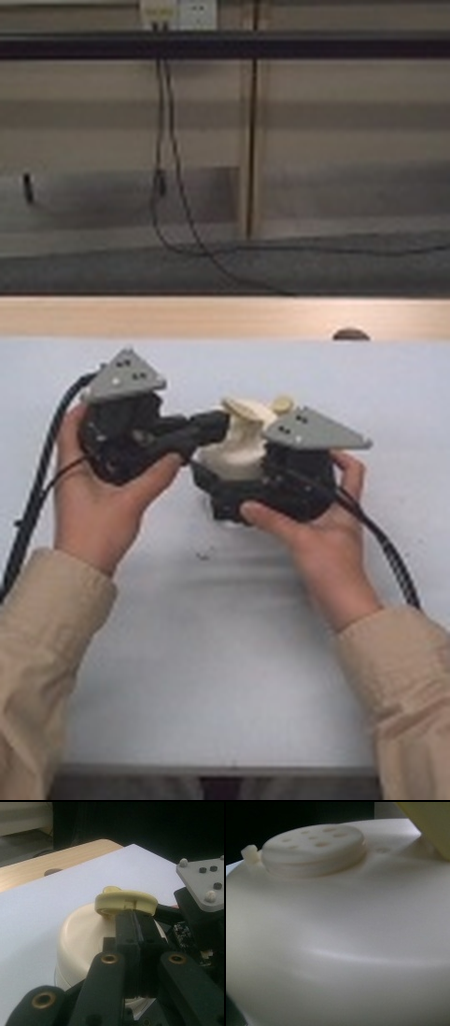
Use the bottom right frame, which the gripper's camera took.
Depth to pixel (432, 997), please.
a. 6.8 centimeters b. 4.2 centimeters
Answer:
b.
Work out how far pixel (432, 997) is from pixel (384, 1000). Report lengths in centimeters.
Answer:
1.1 centimeters
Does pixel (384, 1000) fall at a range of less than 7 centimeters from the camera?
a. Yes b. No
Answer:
a.
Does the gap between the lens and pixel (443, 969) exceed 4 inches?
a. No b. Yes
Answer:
a.
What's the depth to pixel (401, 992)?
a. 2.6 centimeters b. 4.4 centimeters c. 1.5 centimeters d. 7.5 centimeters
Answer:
b.
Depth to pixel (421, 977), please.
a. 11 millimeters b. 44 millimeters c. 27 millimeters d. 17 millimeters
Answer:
b.
